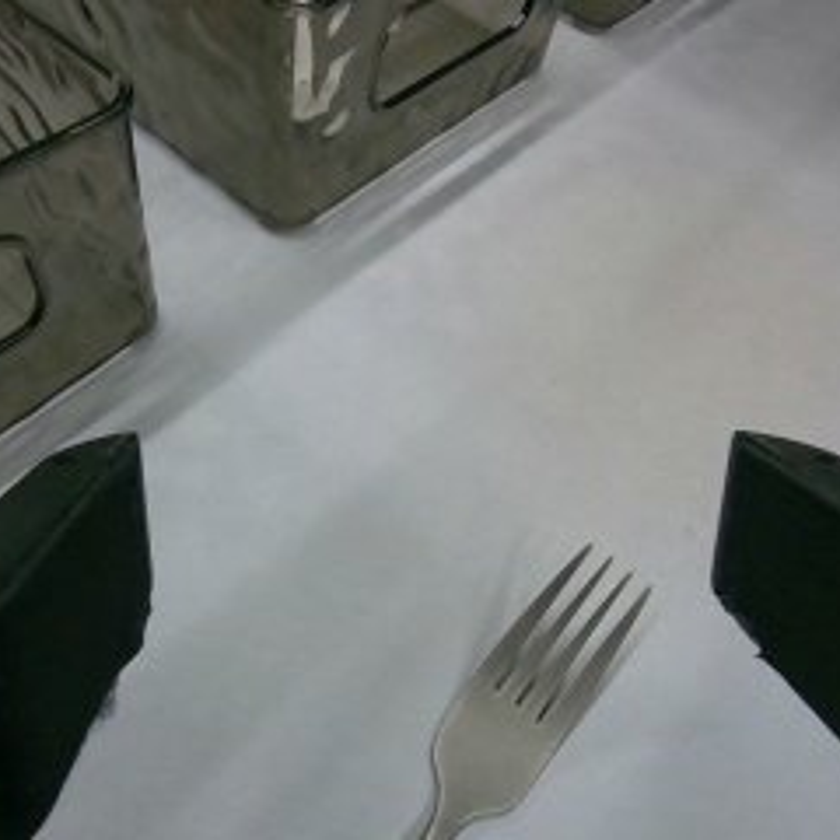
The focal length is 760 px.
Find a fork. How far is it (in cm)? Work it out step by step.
Position in the image: (516, 708)
Opposite edges: (477, 669), (564, 733)
Size in pixels = √((564 − 477)² + (733 − 669)²) = 108 px
Real size ≈ 2.4 cm
Depth = focal length × real size / size in pixels = 760 × 2.4 / 108 = 16.9 cm
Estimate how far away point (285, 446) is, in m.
0.204
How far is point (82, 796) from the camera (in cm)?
15.5
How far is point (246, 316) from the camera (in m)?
0.225
